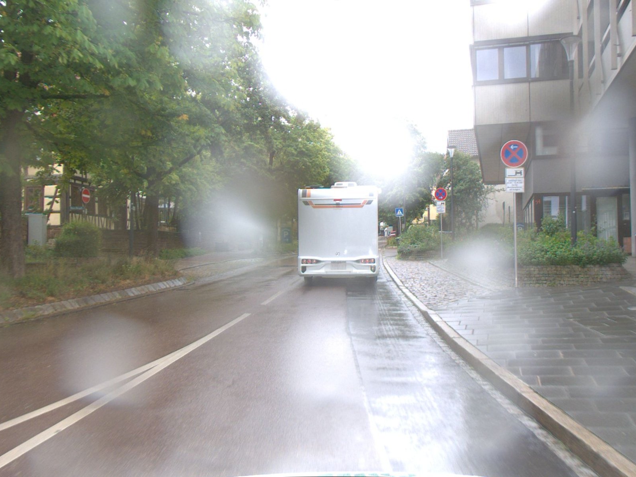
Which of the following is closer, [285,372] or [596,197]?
[285,372]

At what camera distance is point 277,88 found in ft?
77.5

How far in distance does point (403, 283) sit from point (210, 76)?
24.7 feet

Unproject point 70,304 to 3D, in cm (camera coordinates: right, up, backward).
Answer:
(-500, -127, -1312)

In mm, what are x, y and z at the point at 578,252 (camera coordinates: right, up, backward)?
(5854, -306, -14298)

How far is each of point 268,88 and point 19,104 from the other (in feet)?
41.5

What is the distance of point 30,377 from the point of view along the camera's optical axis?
6640 millimetres

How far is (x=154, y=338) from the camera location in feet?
29.4

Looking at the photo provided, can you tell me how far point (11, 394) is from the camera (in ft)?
19.4

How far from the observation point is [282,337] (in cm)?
909

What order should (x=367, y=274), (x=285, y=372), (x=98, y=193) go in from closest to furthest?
1. (x=285, y=372)
2. (x=367, y=274)
3. (x=98, y=193)

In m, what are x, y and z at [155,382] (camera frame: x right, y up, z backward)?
(-1.59, -1.34, -6.33)

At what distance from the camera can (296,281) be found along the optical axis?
1815 cm

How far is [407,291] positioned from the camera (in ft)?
49.9

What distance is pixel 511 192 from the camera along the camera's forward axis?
58741 mm

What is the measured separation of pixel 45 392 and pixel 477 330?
223 inches

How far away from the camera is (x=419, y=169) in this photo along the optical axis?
57.8m

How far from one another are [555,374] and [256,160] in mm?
33207

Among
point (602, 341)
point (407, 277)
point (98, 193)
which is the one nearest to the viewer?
point (602, 341)

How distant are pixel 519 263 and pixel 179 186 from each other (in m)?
21.6

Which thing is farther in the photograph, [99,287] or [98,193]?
[98,193]

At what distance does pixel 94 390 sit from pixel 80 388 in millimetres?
235

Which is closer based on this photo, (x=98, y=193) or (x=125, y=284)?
(x=125, y=284)
